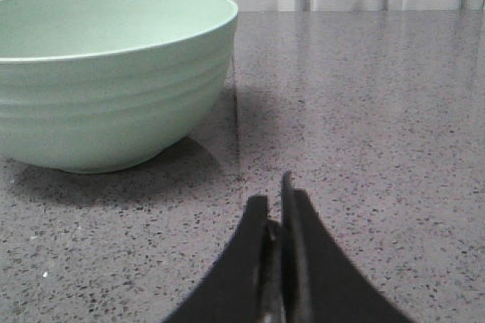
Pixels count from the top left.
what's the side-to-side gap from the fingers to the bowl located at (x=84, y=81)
Left: 9.5 cm.

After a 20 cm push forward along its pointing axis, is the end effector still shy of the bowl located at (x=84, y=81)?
No.

